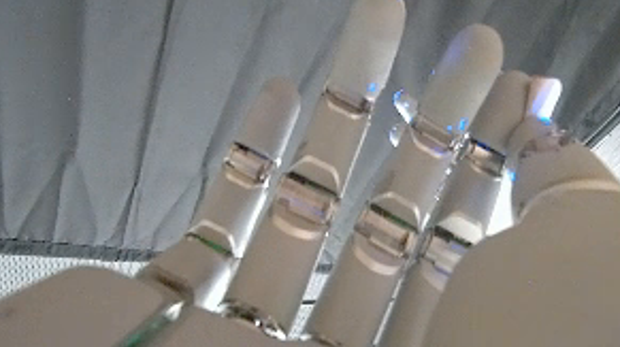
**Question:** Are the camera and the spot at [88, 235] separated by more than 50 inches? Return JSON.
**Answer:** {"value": false}

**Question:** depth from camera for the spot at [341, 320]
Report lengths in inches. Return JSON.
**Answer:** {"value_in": 4.1}

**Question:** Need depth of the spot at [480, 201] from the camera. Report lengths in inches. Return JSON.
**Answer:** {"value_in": 4.4}

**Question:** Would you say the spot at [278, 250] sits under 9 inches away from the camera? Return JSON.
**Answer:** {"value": true}

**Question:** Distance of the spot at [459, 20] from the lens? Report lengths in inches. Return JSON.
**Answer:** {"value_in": 26.1}

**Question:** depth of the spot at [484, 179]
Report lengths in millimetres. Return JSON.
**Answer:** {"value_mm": 112}

